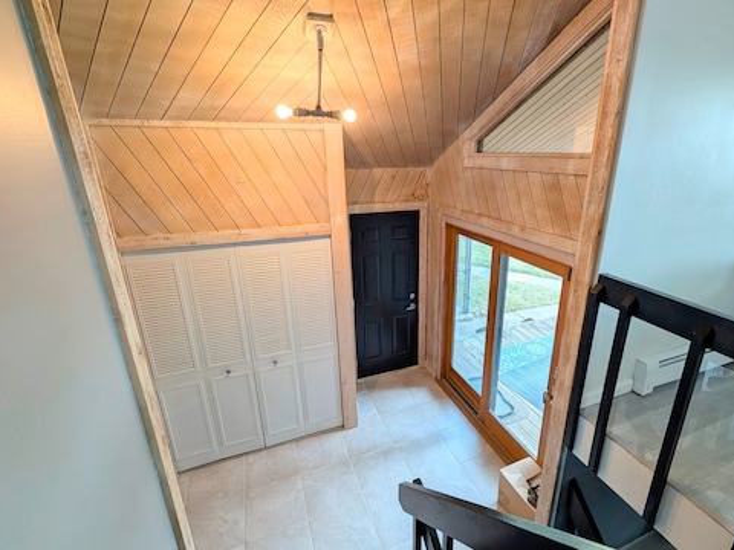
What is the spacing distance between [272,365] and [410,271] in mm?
1854

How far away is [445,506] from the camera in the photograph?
0.96 meters

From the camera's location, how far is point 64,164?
111 cm

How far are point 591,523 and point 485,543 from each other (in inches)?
49.7

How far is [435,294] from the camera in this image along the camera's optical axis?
4.12m

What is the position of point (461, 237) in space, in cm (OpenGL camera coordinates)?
(98, 38, -359)

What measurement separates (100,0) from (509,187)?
98.3 inches

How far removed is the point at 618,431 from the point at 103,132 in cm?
350

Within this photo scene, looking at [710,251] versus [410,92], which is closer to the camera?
[710,251]

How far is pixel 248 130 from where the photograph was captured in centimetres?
274

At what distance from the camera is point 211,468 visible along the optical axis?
132 inches

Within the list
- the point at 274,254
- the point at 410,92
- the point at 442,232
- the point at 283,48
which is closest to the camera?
the point at 283,48

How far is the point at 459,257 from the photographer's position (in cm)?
371

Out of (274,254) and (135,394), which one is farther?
(274,254)

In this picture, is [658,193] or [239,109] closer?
[658,193]

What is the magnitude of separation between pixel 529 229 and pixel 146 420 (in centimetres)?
239

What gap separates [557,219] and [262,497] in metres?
3.11

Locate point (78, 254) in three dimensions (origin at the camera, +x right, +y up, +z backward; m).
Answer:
(-0.80, 0.06, -1.10)

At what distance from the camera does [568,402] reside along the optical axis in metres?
1.77

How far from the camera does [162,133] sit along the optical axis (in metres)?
2.62

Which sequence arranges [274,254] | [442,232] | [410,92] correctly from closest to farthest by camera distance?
1. [410,92]
2. [274,254]
3. [442,232]

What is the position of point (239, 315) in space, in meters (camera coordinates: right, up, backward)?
(-1.03, -0.33, -3.11)

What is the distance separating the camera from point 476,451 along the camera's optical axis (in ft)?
10.6
